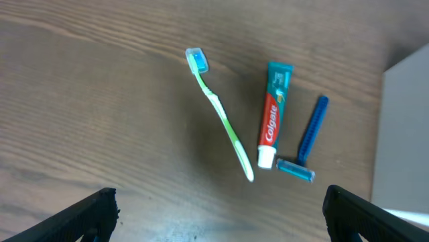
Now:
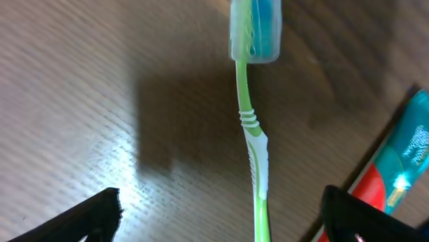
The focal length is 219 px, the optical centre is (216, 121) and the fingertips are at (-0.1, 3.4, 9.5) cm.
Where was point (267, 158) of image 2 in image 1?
[220, 103]
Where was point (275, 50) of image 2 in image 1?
[207, 67]
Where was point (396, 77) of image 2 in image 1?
[259, 62]
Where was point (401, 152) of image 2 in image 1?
[272, 82]
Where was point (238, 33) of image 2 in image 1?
[191, 65]
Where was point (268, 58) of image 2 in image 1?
[206, 70]
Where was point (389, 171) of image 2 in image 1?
[272, 90]
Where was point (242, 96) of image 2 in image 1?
[201, 83]
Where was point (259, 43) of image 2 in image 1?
[200, 66]
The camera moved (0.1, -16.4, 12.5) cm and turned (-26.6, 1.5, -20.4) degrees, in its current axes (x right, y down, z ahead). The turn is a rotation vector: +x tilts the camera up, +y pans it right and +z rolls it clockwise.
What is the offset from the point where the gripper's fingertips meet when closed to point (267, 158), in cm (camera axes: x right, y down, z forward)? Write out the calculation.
Match in image 1: (220, 103)
Lens distortion: small
Corrected for the turn = (220, 103) rotated by (26.6, -1.5, 20.4) degrees = (242, -7)
Shift in y = -7 - 158 = -165 px
Pixels from centre = -7 - 121 = -128 px
Depth = (focal length * move down - pixels from centre * move ahead) / shift = (219 * (-16.4) - (-128) * 12.5) / (-165) = (-3591.6 - (-1600)) / (-165) = -1991.6 / (-165) = 12.1 cm
Right of the camera = (x - centre x) * depth / focal length = (267 - 216) * 12.1 / 219 = 2.8 cm
Down from the camera = (y - centre y) * depth / focal length = (158 - 121) * 12.1 / 219 = 2.0 cm
From the fingertips = (right, down, depth) - fingertips = (2.8, 2.0, 12.1) - (-0.1, 3.4, 9.5) = (2.9, -1.4, 2.6) cm
Would the fingertips close on that exact spot? no
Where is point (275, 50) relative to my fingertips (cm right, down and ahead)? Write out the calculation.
Match in image 1: (207, 67)
Lens distortion: small
Corrected for the turn = (207, 67) rotated by (26.6, -1.5, 20.4) degrees = (244, -64)
Shift in y = -64 - 50 = -114 px
Pixels from centre = -64 - 121 = -185 px
Depth = (focal length * move down - pixels from centre * move ahead) / shift = (219 * (-16.4) - (-185) * 12.5) / (-114) = (-3591.6 - (-2312.5)) / (-114) = -1279.1 / (-114) = 11.2 cm
Right of the camera = (x - centre x) * depth / focal length = (275 - 216) * 11.2 / 219 = 3.0 cm
Down from the camera = (y - centre y) * depth / focal length = (50 - 121) * 11.2 / 219 = -3.6 cm
From the fingertips = (right, down, depth) - fingertips = (3.0, -3.6, 11.2) - (-0.1, 3.4, 9.5) = (3.1, -7.0, 1.7) cm
Would the fingertips close on that exact spot? no
